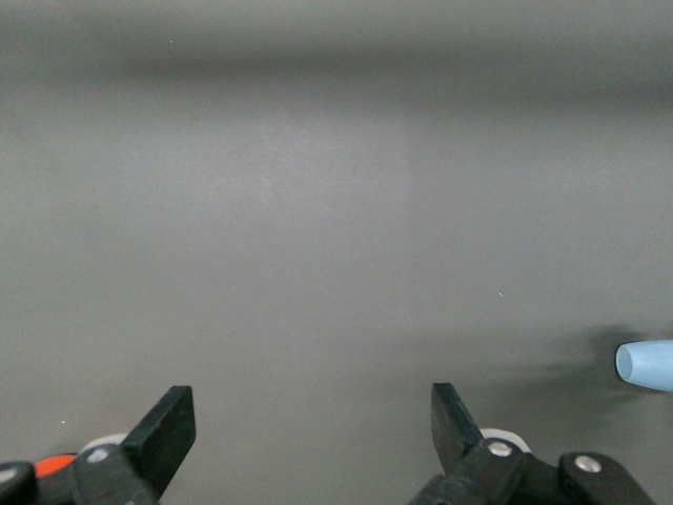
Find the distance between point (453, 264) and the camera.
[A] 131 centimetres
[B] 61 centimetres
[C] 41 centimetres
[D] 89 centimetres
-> B
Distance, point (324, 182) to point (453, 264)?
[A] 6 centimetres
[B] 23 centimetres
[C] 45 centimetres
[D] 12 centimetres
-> B
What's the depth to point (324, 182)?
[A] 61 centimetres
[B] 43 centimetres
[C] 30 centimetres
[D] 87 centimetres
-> A
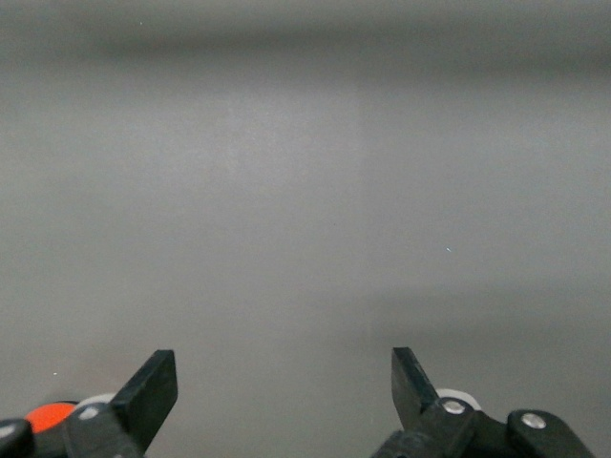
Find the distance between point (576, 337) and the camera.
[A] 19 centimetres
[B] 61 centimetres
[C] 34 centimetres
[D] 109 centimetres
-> B
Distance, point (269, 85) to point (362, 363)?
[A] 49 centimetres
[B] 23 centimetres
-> A
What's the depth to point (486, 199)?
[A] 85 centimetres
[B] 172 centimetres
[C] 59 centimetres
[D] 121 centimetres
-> C
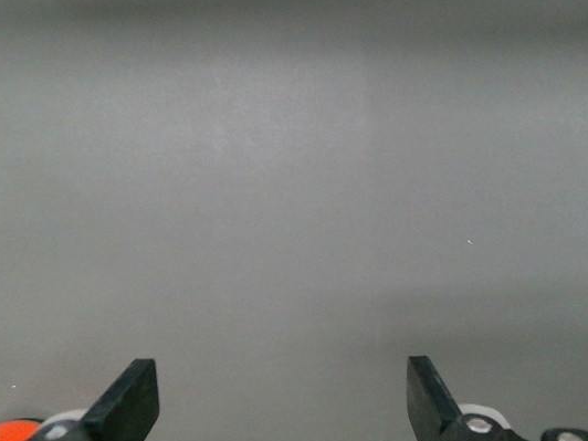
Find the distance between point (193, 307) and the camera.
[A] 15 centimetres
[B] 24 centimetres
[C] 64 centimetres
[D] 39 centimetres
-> C
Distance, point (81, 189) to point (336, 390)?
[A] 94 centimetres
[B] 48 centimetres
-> B
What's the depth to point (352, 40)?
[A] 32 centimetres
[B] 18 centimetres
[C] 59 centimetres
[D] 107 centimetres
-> C
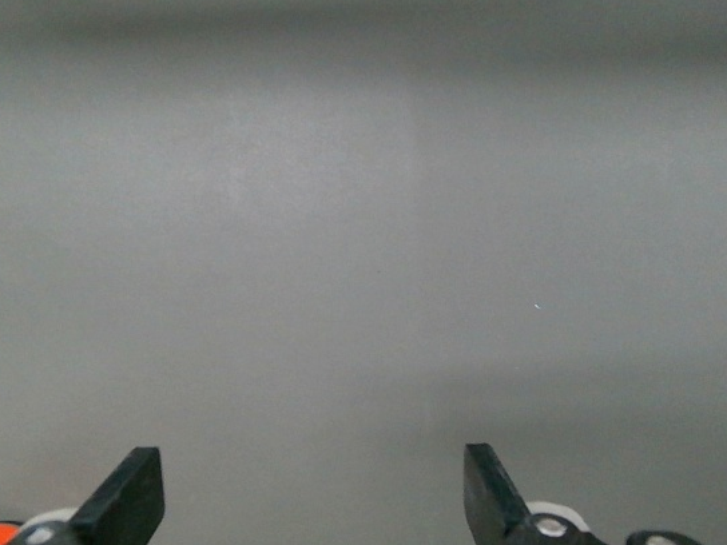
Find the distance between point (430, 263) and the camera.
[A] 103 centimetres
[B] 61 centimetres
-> B
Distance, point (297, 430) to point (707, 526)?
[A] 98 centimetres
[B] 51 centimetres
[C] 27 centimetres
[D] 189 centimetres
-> B
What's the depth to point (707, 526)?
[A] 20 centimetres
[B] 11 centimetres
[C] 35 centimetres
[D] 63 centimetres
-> D
